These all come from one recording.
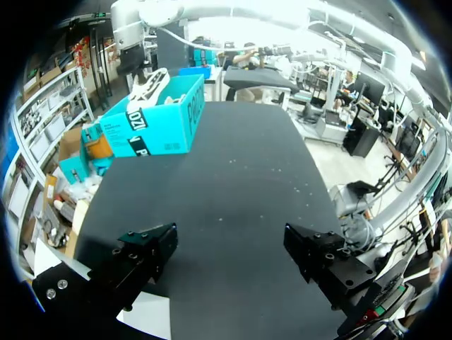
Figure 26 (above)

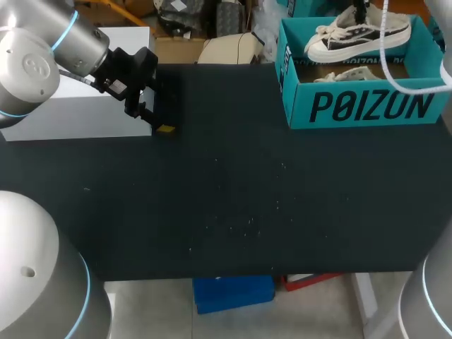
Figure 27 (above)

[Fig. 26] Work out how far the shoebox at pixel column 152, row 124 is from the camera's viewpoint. 0.339 metres
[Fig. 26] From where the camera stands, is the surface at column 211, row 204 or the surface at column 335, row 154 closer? the surface at column 211, row 204
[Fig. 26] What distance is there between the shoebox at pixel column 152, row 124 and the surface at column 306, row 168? 0.447 metres
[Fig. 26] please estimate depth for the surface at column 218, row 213 0.304 metres
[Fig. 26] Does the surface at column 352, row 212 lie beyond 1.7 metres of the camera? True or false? false
